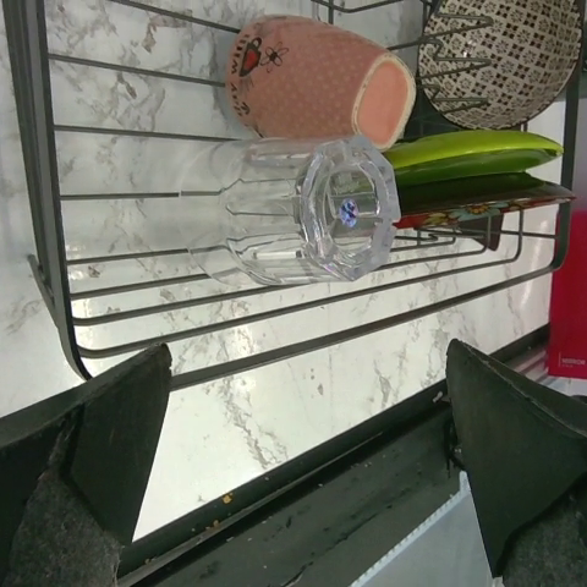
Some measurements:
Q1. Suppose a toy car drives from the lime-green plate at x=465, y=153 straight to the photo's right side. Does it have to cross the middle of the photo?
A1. no

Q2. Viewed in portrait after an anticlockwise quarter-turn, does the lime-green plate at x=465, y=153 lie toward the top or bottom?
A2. top

